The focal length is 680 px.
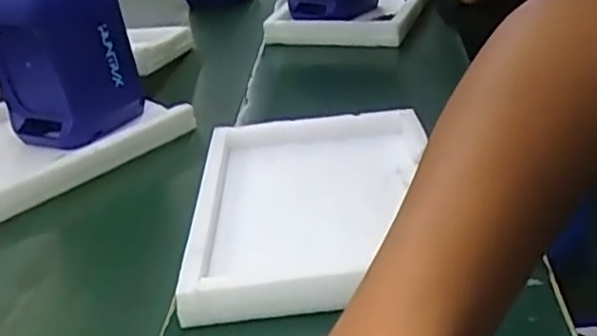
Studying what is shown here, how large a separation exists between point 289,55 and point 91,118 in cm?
47.0

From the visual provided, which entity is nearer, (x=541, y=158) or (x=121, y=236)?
(x=541, y=158)

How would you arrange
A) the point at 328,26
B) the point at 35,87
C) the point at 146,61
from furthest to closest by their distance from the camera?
the point at 328,26
the point at 146,61
the point at 35,87

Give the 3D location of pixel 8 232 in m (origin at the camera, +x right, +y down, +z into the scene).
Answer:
(-0.376, 0.083, 0.921)

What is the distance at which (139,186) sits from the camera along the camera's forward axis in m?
1.03

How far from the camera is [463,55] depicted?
60.62 inches

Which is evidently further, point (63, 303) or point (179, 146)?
point (179, 146)

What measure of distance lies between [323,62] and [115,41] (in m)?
0.43

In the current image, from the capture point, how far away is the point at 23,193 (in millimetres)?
952

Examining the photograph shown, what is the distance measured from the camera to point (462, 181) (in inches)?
9.35

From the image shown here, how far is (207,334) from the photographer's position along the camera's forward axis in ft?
2.25

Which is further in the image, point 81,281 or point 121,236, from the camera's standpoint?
point 121,236

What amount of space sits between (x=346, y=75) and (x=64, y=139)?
21.62 inches

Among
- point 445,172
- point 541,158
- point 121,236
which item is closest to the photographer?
point 445,172

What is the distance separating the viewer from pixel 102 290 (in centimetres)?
84.5

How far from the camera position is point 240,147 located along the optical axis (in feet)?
3.16

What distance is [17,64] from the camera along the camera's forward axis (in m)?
1.05

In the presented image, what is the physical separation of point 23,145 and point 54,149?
0.186 ft

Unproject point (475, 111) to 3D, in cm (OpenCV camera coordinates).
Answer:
(6.5, -2.1, 24.4)

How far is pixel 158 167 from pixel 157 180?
26mm

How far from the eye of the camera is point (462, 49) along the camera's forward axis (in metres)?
1.52

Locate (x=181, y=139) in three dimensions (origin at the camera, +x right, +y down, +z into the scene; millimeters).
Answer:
(-188, -47, 1122)

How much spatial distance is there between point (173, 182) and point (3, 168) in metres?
0.26
